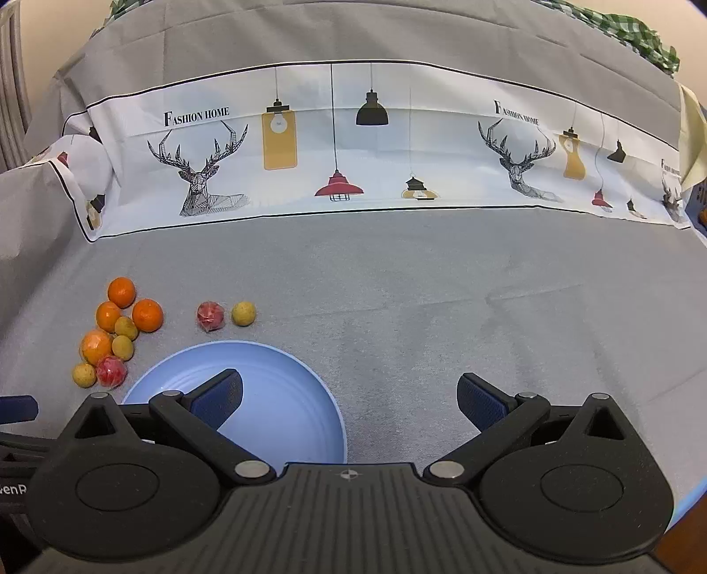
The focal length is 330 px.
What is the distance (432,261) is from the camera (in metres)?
0.416

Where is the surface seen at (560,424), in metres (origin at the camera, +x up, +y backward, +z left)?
(-0.036, -0.073, -0.058)

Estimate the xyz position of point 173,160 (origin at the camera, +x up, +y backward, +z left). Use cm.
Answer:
(25.5, -51.8, 33.3)

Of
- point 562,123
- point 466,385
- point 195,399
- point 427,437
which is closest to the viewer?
point 195,399

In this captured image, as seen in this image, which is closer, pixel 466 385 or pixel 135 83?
pixel 466 385

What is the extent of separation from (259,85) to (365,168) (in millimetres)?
251

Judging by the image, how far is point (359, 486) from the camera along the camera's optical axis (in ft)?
0.175

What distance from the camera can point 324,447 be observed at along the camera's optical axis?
234mm

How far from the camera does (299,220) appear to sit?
1.585 ft

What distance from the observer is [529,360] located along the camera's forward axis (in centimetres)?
29.7

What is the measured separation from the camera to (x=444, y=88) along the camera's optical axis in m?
0.499

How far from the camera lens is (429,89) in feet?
1.643

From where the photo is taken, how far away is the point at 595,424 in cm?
6.8

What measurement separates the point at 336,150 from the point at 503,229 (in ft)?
1.061

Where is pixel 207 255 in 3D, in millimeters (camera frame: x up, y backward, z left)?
(55, -421, 196)

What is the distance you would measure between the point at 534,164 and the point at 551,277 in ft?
1.063

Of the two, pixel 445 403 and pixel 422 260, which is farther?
pixel 422 260

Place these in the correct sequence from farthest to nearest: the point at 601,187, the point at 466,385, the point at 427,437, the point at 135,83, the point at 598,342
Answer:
the point at 601,187
the point at 135,83
the point at 598,342
the point at 427,437
the point at 466,385

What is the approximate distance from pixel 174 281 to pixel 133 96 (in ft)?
1.347

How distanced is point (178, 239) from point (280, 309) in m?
0.233

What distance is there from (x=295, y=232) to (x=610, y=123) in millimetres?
767

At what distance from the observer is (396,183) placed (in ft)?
1.832
